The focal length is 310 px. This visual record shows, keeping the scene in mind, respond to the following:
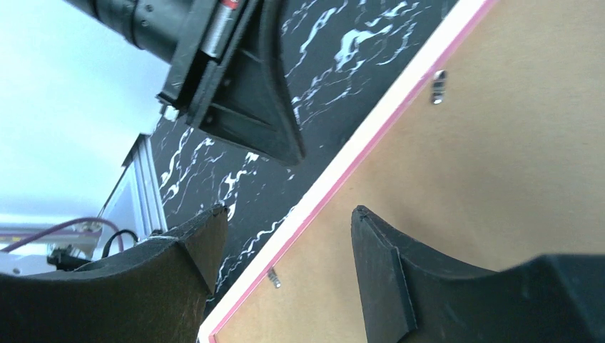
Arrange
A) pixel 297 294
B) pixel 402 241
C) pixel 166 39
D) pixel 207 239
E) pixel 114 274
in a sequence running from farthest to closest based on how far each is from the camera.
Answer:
pixel 297 294 > pixel 166 39 > pixel 207 239 > pixel 402 241 > pixel 114 274

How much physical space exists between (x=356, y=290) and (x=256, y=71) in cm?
16.6

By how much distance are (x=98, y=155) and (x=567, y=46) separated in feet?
2.177

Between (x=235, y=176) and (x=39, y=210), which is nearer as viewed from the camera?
(x=235, y=176)

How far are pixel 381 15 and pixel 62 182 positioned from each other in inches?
24.90

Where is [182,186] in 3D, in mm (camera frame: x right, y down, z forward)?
(-175, 16, 446)

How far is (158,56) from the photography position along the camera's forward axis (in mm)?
193

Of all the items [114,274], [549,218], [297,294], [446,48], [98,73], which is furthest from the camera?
[98,73]

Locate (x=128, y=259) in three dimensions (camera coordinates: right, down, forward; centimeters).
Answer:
(-4.5, 2.2, 8.0)

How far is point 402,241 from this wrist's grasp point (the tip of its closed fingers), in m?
0.067

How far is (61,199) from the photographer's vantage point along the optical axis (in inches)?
24.00

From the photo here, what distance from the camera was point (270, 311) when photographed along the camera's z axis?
0.277 metres

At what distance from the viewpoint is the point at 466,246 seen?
7.09 inches

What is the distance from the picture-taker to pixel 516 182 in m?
0.170

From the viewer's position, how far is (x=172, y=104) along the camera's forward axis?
0.182 m

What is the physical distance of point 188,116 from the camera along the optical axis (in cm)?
20.2

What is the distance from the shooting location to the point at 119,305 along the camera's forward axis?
2.40 inches

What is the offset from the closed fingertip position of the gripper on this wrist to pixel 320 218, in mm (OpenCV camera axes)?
(22, 18, 106)

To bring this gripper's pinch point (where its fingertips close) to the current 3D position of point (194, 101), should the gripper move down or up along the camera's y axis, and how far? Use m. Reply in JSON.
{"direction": "up", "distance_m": 0.064}

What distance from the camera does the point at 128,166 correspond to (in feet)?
2.024

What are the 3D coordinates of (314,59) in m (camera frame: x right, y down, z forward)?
(0.011, -0.114, 0.307)

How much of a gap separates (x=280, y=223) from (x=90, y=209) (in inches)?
22.45

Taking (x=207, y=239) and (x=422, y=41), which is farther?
(x=422, y=41)

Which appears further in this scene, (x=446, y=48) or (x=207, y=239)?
(x=446, y=48)

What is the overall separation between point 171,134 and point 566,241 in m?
0.500

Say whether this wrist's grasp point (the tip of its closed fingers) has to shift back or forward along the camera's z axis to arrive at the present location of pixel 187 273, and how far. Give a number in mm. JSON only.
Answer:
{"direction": "back", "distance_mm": 52}

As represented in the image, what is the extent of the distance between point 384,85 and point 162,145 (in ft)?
1.340
